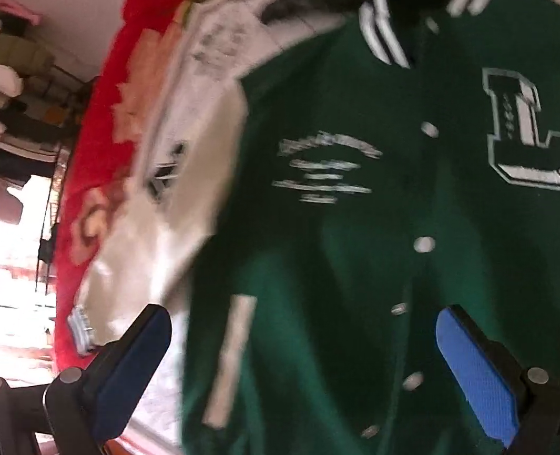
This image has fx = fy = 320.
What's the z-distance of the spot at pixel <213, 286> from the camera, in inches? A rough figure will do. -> about 15 in
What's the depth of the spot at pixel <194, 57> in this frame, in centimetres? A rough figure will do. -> about 52 cm
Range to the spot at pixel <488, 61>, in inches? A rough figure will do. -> about 10 in
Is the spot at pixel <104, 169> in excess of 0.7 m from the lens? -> no
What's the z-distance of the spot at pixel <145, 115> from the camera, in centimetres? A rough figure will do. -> about 55 cm
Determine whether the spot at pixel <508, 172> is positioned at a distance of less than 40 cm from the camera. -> yes
